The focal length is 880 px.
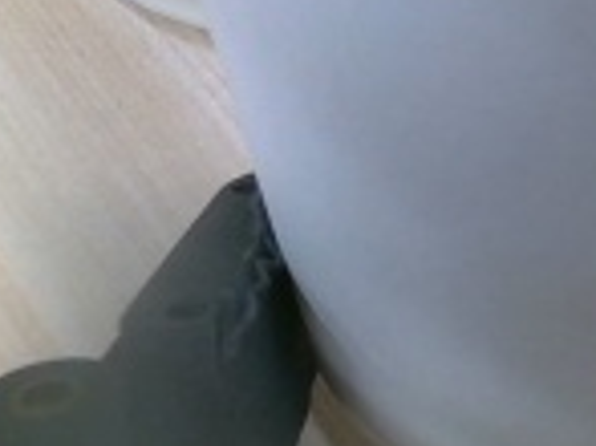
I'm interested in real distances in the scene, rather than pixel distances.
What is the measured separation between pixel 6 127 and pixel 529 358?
99 millimetres

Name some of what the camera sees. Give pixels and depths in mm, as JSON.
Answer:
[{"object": "cup", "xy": [593, 54], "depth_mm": 43}]

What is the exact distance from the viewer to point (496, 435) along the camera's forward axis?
72 millimetres

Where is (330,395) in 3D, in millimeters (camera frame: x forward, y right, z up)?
(109, 4, -21)

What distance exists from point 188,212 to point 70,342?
0.022m

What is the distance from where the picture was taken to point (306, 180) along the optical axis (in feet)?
0.207

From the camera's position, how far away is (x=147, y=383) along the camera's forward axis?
7.1cm

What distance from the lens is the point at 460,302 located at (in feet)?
0.202

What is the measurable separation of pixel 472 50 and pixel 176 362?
3.7 centimetres

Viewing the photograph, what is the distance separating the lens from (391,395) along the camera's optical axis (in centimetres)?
7.6

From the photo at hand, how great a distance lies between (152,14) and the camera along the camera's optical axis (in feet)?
0.475

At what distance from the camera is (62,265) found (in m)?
0.127

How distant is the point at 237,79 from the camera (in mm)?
63

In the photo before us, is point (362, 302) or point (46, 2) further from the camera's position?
point (46, 2)

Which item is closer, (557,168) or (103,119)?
(557,168)

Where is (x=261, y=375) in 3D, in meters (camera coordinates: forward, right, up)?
(0.079, -0.003, -0.013)

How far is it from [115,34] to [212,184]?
3.3 cm

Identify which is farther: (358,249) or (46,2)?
(46,2)
